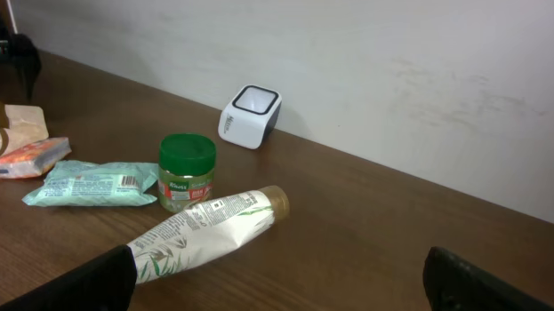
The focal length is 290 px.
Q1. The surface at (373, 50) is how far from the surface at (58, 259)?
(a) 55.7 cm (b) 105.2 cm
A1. a

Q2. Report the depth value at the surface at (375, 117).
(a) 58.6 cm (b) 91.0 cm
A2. a

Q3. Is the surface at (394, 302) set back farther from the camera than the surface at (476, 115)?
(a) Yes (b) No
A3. b

